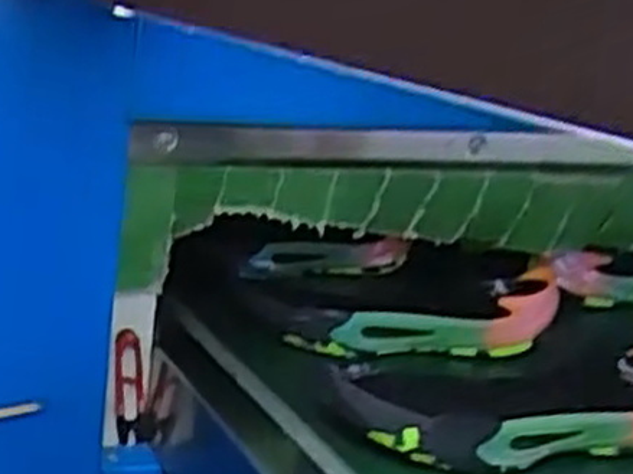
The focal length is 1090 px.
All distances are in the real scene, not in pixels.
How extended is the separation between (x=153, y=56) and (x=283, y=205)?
218 mm

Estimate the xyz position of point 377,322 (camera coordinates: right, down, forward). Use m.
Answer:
(0.042, 0.064, 0.834)

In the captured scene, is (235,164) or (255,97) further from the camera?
(235,164)

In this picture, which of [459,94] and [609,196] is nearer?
[459,94]

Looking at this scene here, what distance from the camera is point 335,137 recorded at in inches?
30.81

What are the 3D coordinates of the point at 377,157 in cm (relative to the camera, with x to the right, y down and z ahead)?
(3.9, -5.4, 81.4)

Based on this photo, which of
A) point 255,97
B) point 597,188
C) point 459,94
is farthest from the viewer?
point 597,188

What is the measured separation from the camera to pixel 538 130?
83.6cm

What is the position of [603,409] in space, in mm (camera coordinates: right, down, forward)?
(170, 107, 710)

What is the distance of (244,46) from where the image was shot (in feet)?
2.109

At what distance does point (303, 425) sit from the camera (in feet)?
2.290

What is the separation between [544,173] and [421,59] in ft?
0.512

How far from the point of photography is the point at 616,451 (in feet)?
2.337

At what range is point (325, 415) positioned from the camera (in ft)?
2.257

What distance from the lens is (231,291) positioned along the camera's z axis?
2.868ft

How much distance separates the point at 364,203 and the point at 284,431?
0.223 metres

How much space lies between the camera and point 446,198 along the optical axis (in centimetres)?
86.3

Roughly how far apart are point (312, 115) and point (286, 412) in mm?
197

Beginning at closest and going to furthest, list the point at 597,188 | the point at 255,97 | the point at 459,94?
1. the point at 255,97
2. the point at 459,94
3. the point at 597,188

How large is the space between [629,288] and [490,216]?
20.6 cm

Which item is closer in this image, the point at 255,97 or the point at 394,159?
the point at 255,97

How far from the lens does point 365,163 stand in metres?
0.816

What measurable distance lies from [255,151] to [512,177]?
7.54 inches
